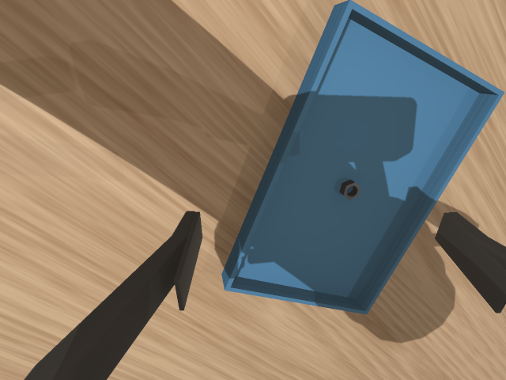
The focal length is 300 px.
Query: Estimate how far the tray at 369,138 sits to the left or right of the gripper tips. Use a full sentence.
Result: The arm's lateral step to align the jaws with the tray is 1.4 inches right.
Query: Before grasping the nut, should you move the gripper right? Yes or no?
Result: Yes
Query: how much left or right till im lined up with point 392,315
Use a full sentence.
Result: Relative to the jaws, the side-to-side position of point 392,315 is 3.2 inches right.
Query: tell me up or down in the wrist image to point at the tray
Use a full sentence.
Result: In the gripper's camera frame, the direction toward the tray is up.
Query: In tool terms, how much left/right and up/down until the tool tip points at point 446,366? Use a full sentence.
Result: To face point 446,366 head-on, the hand should translate 5.9 inches right and 8.1 inches down.
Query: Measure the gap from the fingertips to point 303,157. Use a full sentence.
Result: The distance separating point 303,157 from the fingertips is 2.0 inches.
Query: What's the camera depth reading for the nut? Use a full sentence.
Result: Along the camera's viewing axis, the nut is 6.9 inches out.
